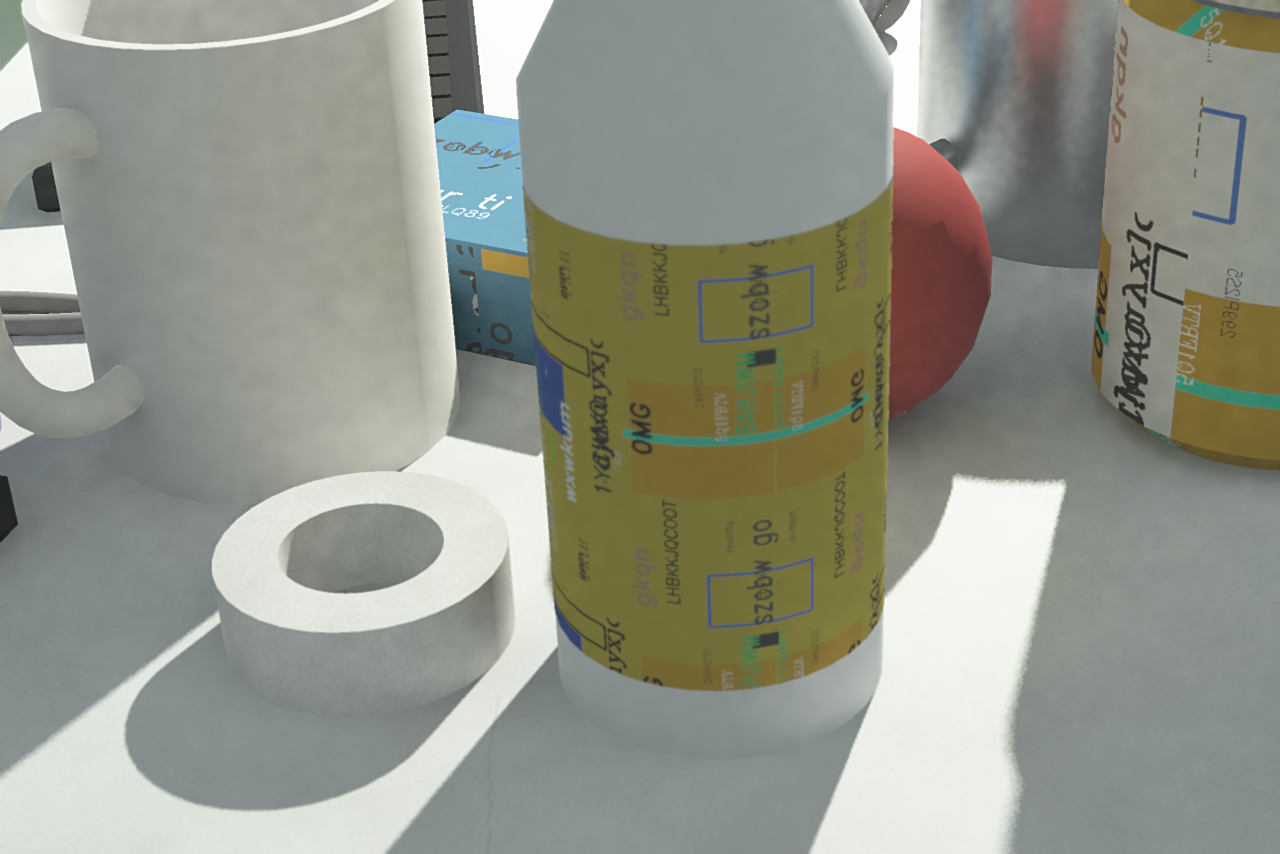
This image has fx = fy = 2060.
The point at (46, 239) has a depth from the camera of 57.8 centimeters.
The distance between the camera and the point at (1108, 842) comes out to 34.2 centimeters.
From where the picture was taken, the point at (199, 454) is about 44.4 centimeters away.
Along the camera's viewing axis, the point at (356, 647) is 37.3 centimeters out.
distance from the point at (1108, 842) to the point at (46, 239) is roughly 36.1 centimeters
